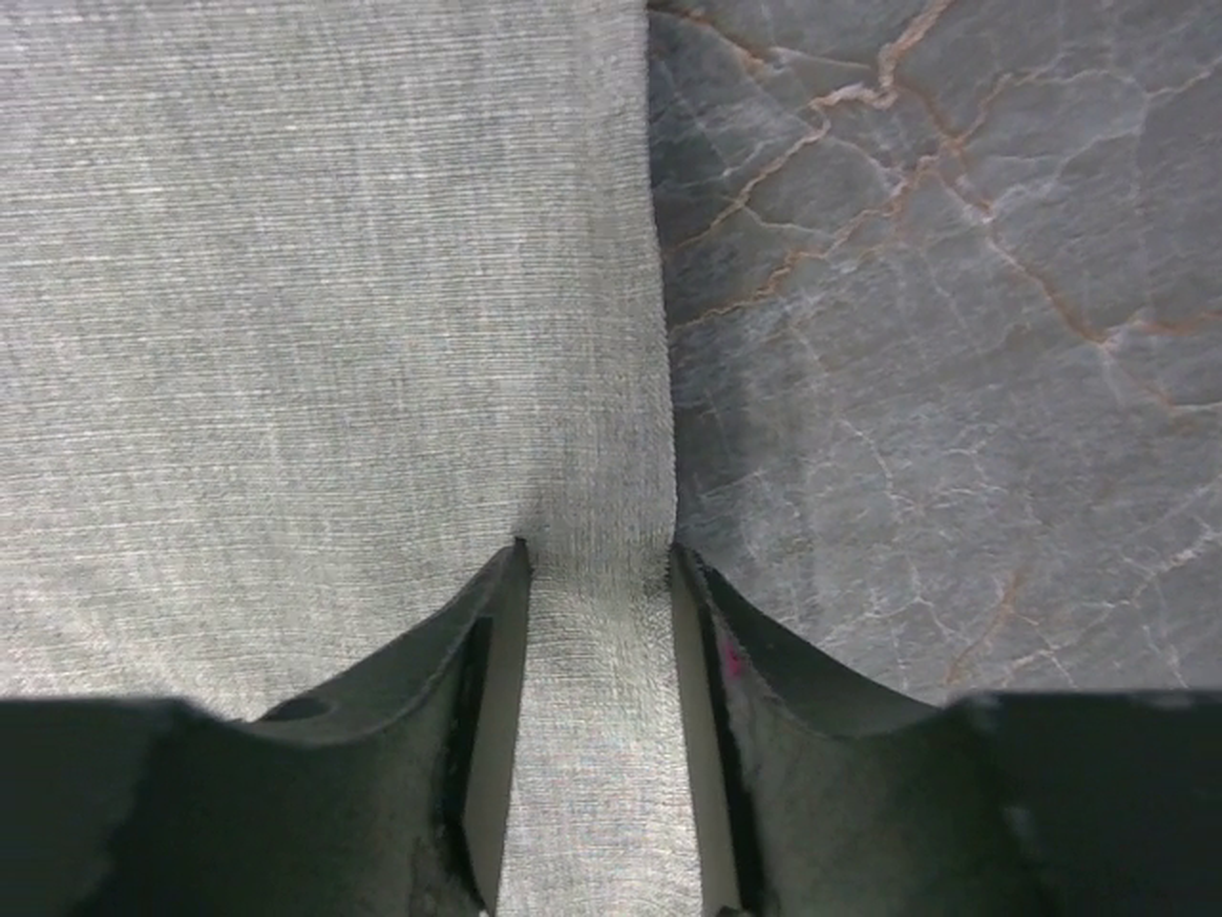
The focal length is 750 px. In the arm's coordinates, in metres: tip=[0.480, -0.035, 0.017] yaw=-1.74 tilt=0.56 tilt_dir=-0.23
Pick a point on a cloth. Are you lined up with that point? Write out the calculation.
Cloth: at (337, 335)
Going straight down, the gripper lands at: (597, 559)
Gap right in the image: about -0.046 m
Gap up in the image: about 0.046 m
Image right, in the arm's axes = (cos(yaw), sin(yaw)) = (cos(-1.74), sin(-1.74)) = (-0.168, -0.986)
Image up, in the arm's axes = (-sin(yaw), cos(yaw)) = (0.986, -0.168)
Move = gap right * image right + gap up * image up = -0.046 * (-0.168, -0.986) + 0.046 * (0.986, -0.168) = (0.053, 0.038) m
Goal = tip + move = (0.480, -0.035) + (0.053, 0.038) = (0.533, 0.003) m
Length of the move = sqrt(0.053^2 + 0.038^2) = 0.065 m
Lined up (within 0.02 m)? 0.065 >= 0.02, so no
